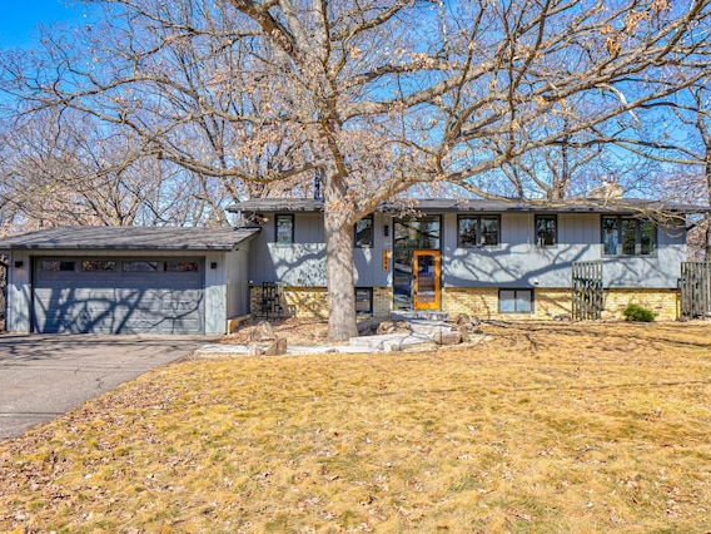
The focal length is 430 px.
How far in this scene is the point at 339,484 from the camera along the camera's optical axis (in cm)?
315

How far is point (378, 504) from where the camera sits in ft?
9.41

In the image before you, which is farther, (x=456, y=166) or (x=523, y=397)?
(x=456, y=166)

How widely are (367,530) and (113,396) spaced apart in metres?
4.32

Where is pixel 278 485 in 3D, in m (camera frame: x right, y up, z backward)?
(-0.56, -1.59, -3.13)

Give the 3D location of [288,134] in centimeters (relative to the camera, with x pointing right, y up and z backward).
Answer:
(-153, 301, -979)

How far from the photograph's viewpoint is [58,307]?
11737mm

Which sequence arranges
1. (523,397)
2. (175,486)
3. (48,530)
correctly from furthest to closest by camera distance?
(523,397) > (175,486) > (48,530)

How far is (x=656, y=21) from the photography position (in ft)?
21.5

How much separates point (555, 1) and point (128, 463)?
23.9 feet

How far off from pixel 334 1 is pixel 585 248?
10736 mm

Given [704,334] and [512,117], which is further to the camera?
[704,334]

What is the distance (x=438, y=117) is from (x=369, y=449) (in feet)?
19.6

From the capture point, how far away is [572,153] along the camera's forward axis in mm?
9231

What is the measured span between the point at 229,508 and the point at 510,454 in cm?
226

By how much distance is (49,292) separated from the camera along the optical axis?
1175 centimetres

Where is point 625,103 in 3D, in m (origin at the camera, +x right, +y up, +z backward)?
(4.11, 2.49, -6.65)

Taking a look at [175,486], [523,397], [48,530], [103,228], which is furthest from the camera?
[103,228]

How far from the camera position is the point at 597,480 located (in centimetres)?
315

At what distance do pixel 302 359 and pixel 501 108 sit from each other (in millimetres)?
5557

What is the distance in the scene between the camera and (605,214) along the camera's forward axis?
14.4m

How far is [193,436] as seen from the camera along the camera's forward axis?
13.3 ft

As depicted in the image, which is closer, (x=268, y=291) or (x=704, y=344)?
(x=704, y=344)
